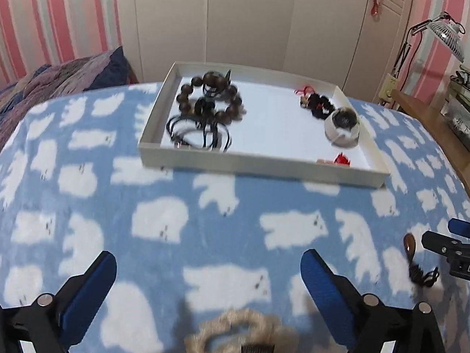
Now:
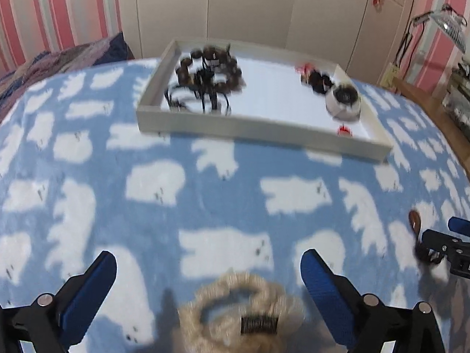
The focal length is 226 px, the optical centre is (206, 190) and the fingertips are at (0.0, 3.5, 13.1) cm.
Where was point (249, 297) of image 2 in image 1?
[248, 329]
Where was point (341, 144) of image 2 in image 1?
[339, 174]
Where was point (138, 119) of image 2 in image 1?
[141, 154]
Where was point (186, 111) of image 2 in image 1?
[188, 147]
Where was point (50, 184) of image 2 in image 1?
[57, 218]
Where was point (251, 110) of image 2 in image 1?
[251, 145]
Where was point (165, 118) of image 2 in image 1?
[167, 154]
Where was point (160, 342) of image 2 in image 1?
out of view
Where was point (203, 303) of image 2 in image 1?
[206, 336]
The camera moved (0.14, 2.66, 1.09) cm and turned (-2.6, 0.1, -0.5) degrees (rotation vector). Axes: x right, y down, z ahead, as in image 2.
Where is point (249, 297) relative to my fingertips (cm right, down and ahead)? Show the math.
Match in image 1: (248, 329)
Lens distortion: too large to triangulate
Depth ≈ 15.8 cm
Right of the camera ≈ 3.3 cm
Down from the camera ≈ 8.2 cm
From the fingertips = (right, down, depth) - fingertips = (3.3, 8.2, 15.8) - (0.0, 3.5, 13.1) = (3.3, 4.7, 2.7) cm
If I closed now, would that point be between the fingertips? no
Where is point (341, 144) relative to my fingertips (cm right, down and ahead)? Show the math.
Match in image 1: (339, 174)
Lens distortion: too large to triangulate
Depth ≈ 23.7 cm
Right of the camera ≈ 16.5 cm
Down from the camera ≈ -5.6 cm
From the fingertips = (right, down, depth) - fingertips = (16.5, -5.6, 23.7) - (0.0, 3.5, 13.1) = (16.5, -9.1, 10.6) cm
If I closed now, would that point be between the fingertips? no
